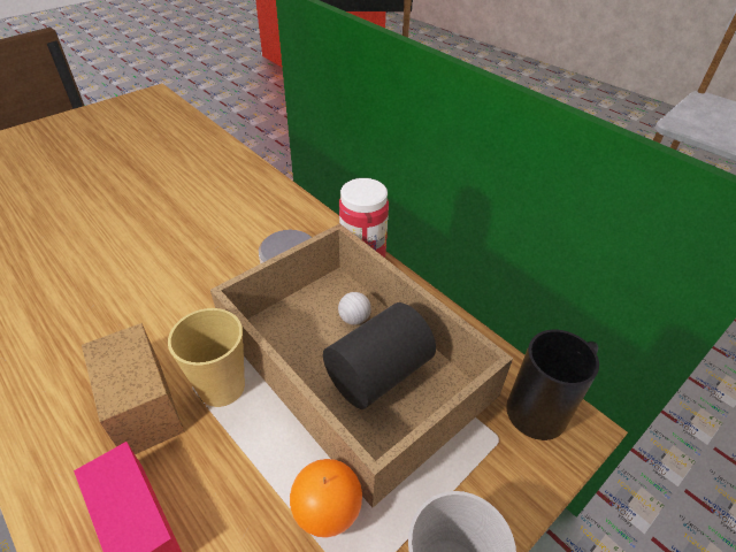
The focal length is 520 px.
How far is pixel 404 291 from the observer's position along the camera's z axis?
0.65 metres

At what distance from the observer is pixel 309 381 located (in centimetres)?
61.7

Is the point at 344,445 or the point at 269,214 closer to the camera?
the point at 344,445

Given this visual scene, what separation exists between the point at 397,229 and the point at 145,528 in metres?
0.99

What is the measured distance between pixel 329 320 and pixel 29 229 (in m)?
0.52

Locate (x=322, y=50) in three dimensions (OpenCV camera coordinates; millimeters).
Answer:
(-108, -538, 1228)

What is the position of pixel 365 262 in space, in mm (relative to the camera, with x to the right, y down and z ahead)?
(-4, -18, 694)

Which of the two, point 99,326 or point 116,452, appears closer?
point 116,452

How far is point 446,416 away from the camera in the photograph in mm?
513

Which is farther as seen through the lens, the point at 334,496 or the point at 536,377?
the point at 536,377

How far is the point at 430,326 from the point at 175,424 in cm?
31.3

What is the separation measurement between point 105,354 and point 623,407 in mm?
938

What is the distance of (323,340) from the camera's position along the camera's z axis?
0.66m

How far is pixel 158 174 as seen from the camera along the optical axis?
92.8cm

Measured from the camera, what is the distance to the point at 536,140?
0.89 m

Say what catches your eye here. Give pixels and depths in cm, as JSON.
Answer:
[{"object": "cup", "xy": [209, 344], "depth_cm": 59.8}, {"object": "mug", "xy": [547, 397], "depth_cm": 52.0}, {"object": "jar", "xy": [366, 212], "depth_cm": 68.2}, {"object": "ball", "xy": [354, 308], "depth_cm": 65.2}]

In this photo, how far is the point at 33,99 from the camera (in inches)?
55.42

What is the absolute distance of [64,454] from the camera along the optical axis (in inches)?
21.71
